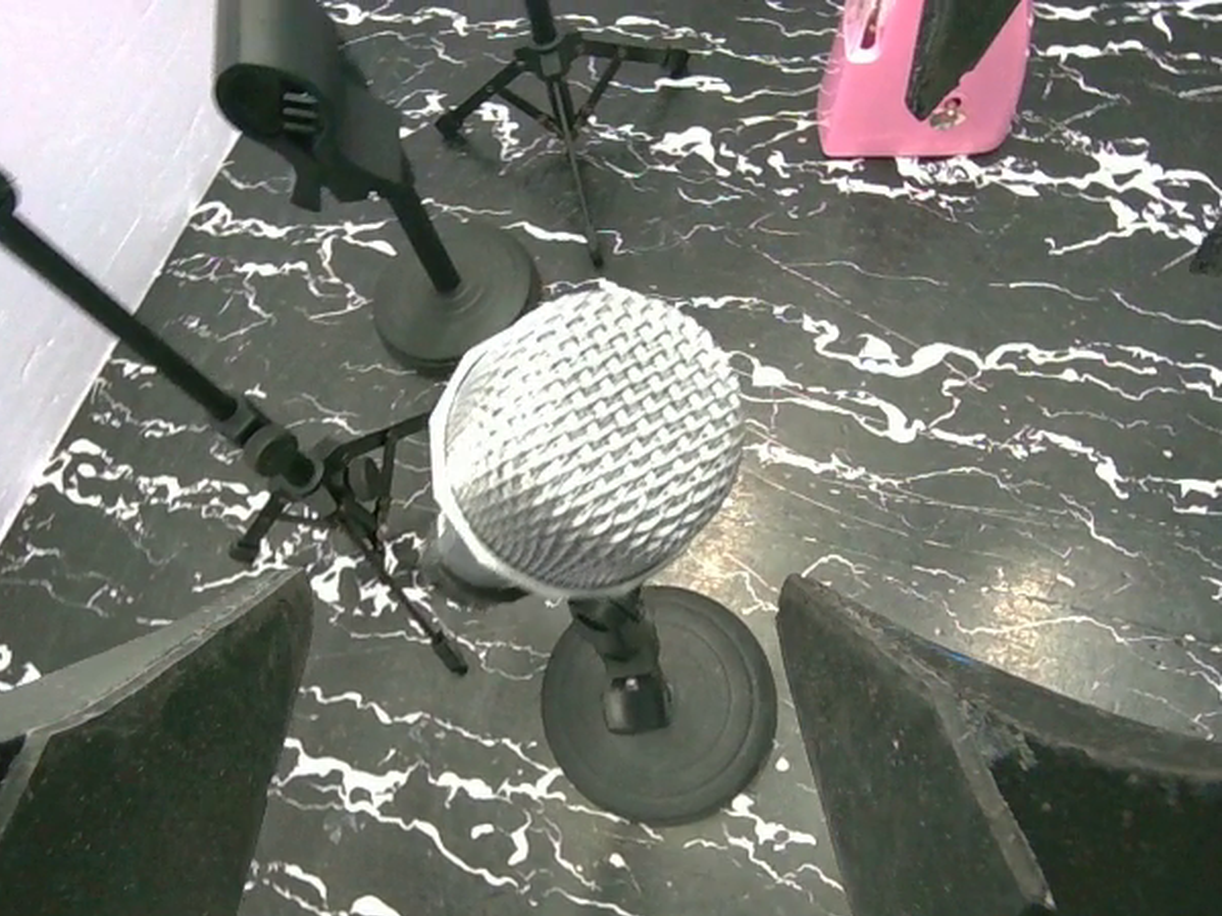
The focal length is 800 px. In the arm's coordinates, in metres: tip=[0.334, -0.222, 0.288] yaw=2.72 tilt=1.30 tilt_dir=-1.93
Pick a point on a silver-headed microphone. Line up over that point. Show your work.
Silver-headed microphone: pixel (584, 429)
Where the gripper would land: (544, 593)
Gap right in the picture ≈ 0.016 m
Gap up in the picture ≈ 0.008 m
Picture right, in the arm's axes = (cos(yaw), sin(yaw)) = (cos(2.72), sin(2.72)) = (-0.912, 0.409)
Picture up, in the arm's axes = (-sin(yaw), cos(yaw)) = (-0.409, -0.912)
Move = gap right × picture right + gap up × picture up = 0.016 × (-0.912, 0.409) + 0.008 × (-0.409, -0.912) = (-0.018, -0.001) m
New position = tip + move = (0.334, -0.222) + (-0.018, -0.001) = (0.316, -0.223) m
Distance to move = √((-0.018)² + (-0.001)²) = 0.018 m
Lined up already (within 0.02 m)? 0.018 < 0.02, so yes
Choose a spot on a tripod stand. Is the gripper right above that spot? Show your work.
Tripod stand: pixel (553, 52)
Where the gripper would land: (544, 593)
Gap right in the picture ≈ -0.037 m
Gap up in the picture ≈ 0.388 m
Picture right, in the arm's axes = (cos(yaw), sin(yaw)) = (cos(2.72), sin(2.72)) = (-0.912, 0.409)
Picture up, in the arm's axes = (-sin(yaw), cos(yaw)) = (-0.409, -0.912)
Move = gap right × picture right + gap up × picture up = -0.037 × (-0.912, 0.409) + 0.388 × (-0.409, -0.912) = (-0.125, -0.369) m
New position = tip + move = (0.334, -0.222) + (-0.125, -0.369) = (0.209, -0.591) m
Distance to move = √((-0.125)² + (-0.369)²) = 0.390 m
Lined up (within 0.02 m)? 0.390 ≥ 0.02, so no
